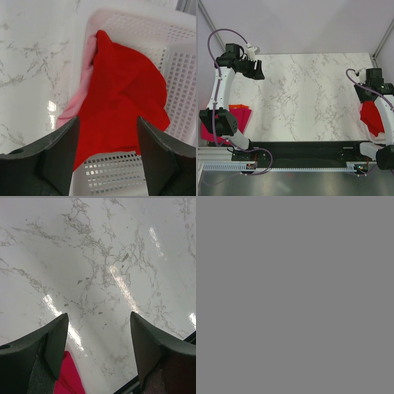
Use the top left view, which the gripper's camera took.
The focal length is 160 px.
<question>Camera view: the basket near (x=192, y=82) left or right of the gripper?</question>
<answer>I'm going with right.</answer>
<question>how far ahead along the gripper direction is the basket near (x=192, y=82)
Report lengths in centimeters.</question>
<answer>I'd say 15.4 cm.</answer>
